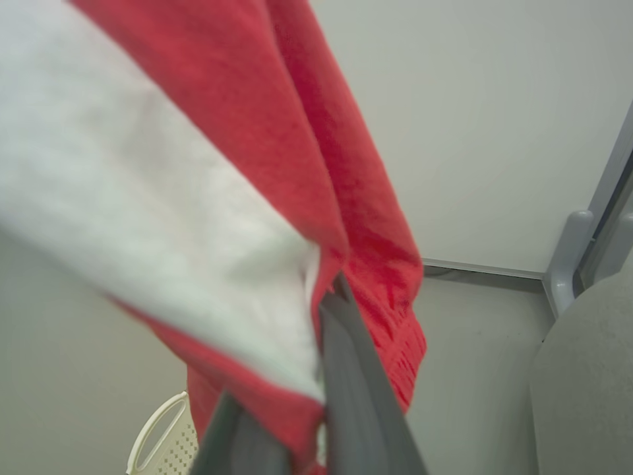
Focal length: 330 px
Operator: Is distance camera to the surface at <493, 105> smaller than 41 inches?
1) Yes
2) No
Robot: 1)
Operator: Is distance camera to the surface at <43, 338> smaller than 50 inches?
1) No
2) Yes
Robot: 2)
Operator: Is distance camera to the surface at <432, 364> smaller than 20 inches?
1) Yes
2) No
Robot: 2)
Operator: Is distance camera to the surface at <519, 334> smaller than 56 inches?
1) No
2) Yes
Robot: 2)
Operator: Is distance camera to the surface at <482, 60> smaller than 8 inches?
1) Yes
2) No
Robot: 2)
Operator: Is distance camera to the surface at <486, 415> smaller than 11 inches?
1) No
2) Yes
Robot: 1)
